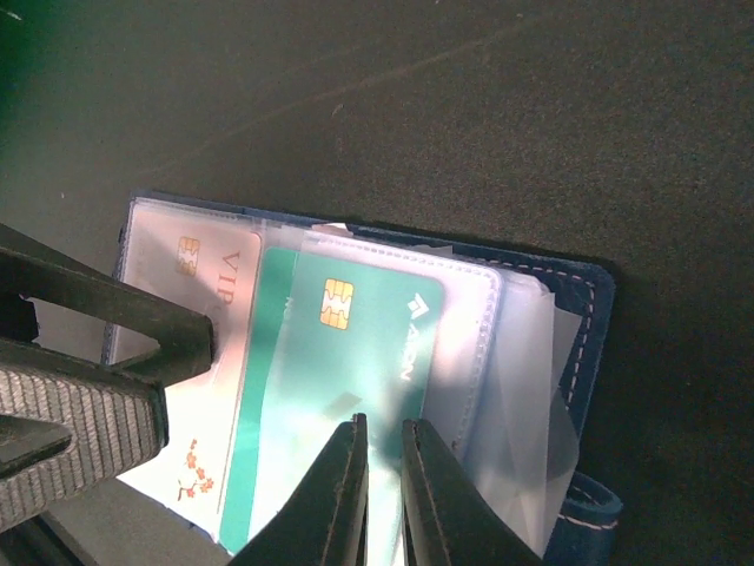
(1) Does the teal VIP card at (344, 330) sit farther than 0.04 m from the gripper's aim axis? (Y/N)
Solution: N
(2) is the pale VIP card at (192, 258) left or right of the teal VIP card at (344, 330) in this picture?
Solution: left
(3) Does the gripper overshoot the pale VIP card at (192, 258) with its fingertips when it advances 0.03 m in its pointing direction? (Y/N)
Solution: N
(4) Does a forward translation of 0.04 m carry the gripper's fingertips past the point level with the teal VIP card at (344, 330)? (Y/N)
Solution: Y
